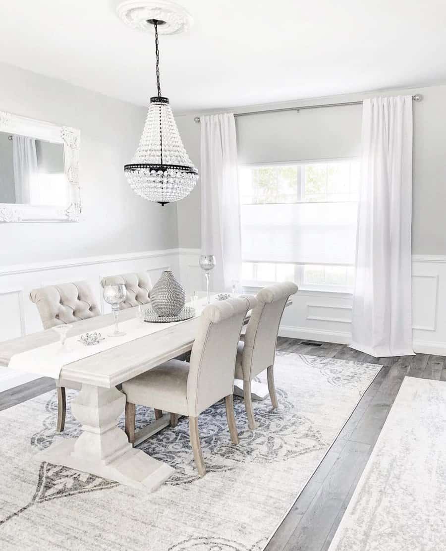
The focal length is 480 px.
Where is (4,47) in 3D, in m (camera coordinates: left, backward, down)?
(1.55, -3.37, -1.61)

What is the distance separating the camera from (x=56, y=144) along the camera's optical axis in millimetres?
4227

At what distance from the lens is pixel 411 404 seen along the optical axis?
137 inches

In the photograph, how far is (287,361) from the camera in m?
4.51

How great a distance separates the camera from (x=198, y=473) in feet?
8.38

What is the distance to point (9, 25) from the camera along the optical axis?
2980 millimetres

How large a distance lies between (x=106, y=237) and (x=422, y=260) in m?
3.18

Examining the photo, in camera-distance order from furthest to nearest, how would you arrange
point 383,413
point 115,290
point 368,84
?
point 368,84, point 383,413, point 115,290

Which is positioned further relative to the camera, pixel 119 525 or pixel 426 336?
pixel 426 336

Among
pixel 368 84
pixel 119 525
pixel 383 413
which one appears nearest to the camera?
pixel 119 525

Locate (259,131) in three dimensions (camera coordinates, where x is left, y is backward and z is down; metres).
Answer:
(-0.40, -5.25, -1.59)

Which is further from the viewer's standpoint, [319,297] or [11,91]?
[319,297]

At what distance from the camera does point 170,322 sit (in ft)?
9.77

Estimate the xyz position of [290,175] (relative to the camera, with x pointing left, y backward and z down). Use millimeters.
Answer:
(-741, -5223, -1094)

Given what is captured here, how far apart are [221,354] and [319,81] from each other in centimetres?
288

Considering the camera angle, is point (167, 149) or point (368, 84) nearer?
point (167, 149)

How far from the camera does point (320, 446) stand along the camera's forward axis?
287 cm

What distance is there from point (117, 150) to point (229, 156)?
122cm

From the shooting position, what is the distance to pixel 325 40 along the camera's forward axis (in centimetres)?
329

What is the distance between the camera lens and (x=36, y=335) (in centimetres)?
268

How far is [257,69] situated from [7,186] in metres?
2.23

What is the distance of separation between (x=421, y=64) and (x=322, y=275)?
2.26m

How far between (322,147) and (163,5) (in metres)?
2.67
